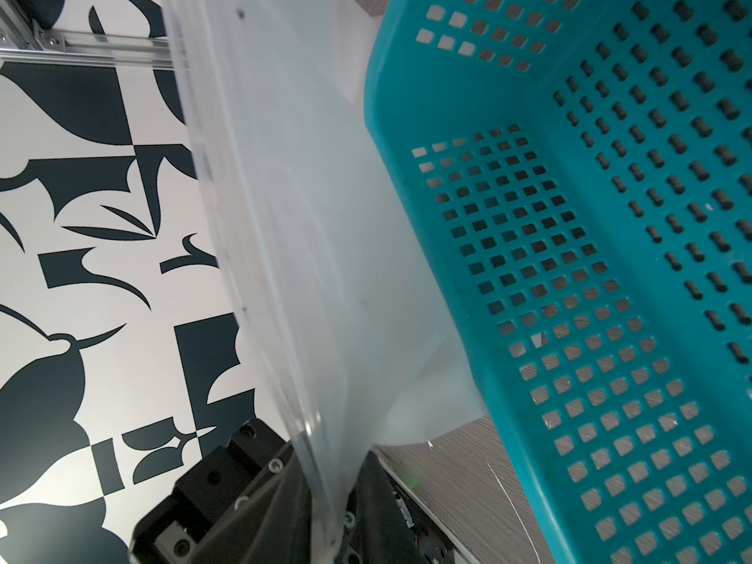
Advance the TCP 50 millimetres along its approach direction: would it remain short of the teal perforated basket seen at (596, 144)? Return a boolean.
True
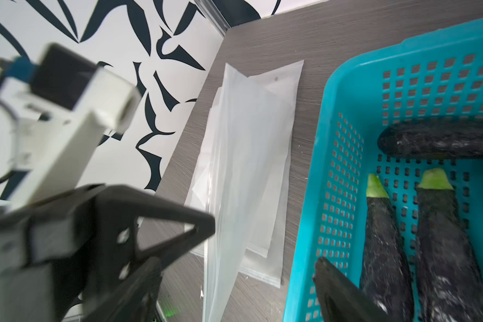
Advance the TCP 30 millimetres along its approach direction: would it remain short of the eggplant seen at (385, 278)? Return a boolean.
True
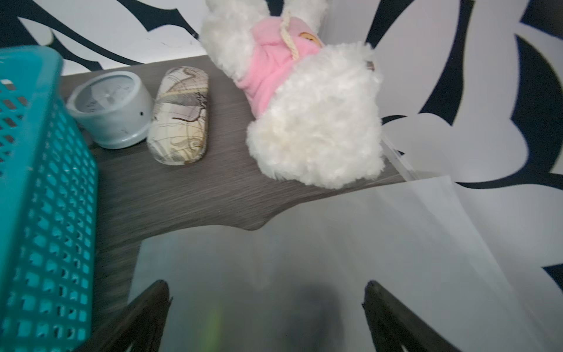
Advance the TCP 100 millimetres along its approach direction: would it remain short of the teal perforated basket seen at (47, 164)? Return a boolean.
False
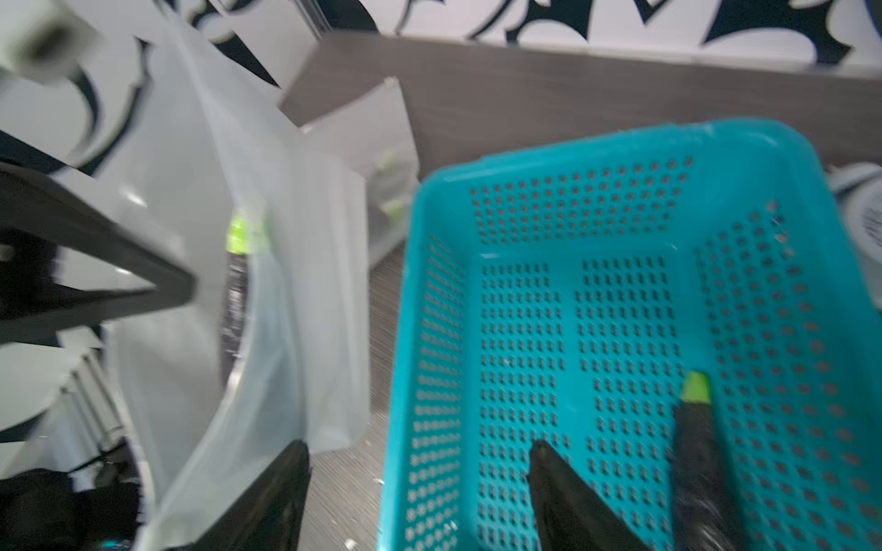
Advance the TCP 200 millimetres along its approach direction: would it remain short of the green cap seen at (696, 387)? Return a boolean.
False
